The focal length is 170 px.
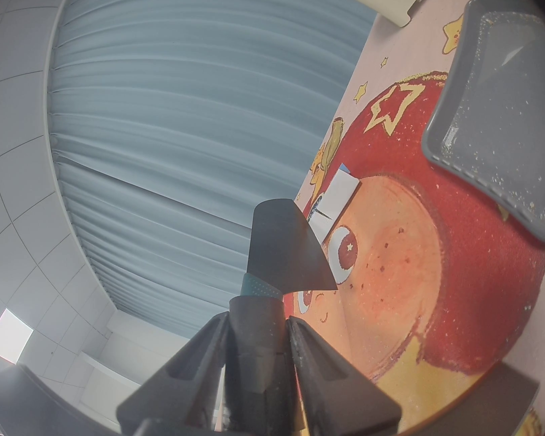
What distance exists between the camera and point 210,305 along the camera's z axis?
1776 millimetres

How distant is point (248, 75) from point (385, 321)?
3.083 feet

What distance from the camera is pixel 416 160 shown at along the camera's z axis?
11.0 centimetres

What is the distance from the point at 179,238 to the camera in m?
1.241

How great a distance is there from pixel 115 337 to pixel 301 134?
4336mm

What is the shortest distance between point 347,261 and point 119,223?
176.5 cm

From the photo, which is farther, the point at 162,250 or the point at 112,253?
the point at 112,253

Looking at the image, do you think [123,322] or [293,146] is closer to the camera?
[293,146]

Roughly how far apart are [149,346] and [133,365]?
20.35 inches

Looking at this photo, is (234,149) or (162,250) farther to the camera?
(162,250)

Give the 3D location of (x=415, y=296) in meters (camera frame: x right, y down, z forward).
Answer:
(0.084, 0.044, 0.080)

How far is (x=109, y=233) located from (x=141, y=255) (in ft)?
1.328

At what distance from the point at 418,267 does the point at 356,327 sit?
0.065 metres

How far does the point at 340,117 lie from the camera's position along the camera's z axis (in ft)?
1.012

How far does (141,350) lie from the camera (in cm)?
217.0

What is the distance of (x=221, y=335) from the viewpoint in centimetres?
6.2

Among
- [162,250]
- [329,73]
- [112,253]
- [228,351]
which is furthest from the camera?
[112,253]

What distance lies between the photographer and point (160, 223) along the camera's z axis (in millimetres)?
1163

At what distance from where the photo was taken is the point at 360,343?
10.2cm

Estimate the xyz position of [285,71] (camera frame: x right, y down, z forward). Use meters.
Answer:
(0.067, -0.659, 0.656)

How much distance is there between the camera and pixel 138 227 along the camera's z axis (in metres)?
1.214

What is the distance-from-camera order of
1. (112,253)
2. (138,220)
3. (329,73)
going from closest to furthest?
(329,73), (138,220), (112,253)

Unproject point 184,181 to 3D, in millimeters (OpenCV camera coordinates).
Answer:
(-546, -232, 1001)
